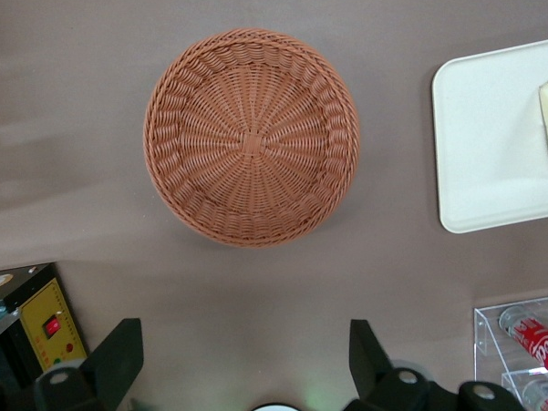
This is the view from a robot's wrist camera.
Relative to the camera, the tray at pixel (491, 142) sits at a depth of 536 millimeters.
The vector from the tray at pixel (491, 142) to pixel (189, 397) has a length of 690 millimeters.
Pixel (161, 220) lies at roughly 565 millimeters from the camera.
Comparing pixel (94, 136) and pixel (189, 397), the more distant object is pixel (189, 397).
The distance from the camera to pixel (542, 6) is 485 millimeters.
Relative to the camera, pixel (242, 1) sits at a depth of 479 millimeters.
